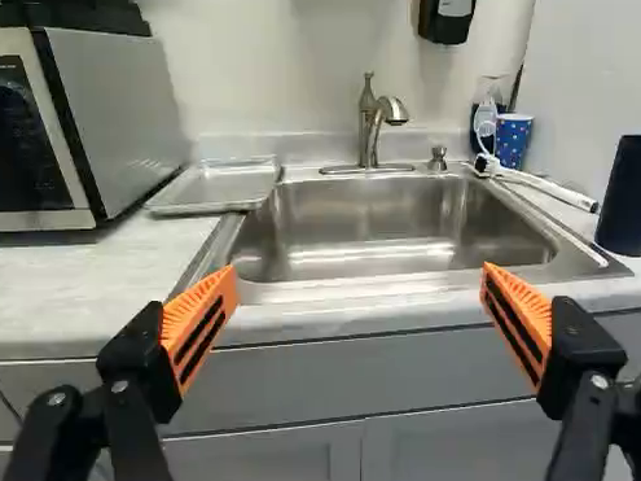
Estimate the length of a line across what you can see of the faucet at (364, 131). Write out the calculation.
Real size ≈ 20.2 cm
Endpoints: (363, 87), (366, 169)
Size in pixels = √((366 - 363)² + (169 - 87)²) = 82 px
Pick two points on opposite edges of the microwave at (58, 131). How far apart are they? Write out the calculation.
Real size ≈ 29.3 cm
Endpoints: (55, 27), (62, 228)
Size in pixels = √((62 - 55)² + (228 - 27)²) = 201 px
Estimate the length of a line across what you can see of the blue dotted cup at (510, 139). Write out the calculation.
Real size ≈ 7.8 cm
Endpoints: (496, 137), (528, 143)
Size in pixels = √((528 - 496)² + (143 - 137)²) = 33 px
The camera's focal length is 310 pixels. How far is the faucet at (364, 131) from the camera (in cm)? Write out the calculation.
Distance = focal length · real size / size in pixels = 310 · 20.2 / 82 = 76.4 cm
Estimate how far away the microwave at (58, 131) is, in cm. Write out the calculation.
Distance = focal length · real size / size in pixels = 310 · 29.3 / 201 = 45.2 cm
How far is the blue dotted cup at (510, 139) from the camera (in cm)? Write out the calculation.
Distance = focal length · real size / size in pixels = 310 · 7.8 / 33 = 73.3 cm
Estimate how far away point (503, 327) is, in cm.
15.5
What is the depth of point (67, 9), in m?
0.47
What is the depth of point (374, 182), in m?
0.80
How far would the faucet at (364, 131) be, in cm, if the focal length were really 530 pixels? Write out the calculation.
Distance = focal length · real size / size in pixels = 530 · 20.2 / 82 = 130.6 cm
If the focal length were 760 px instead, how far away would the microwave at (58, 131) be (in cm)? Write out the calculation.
Distance = focal length · real size / size in pixels = 760 · 29.3 / 201 = 110.8 cm
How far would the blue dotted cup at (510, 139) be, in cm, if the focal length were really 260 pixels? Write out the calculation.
Distance = focal length · real size / size in pixels = 260 · 7.8 / 33 = 61.5 cm
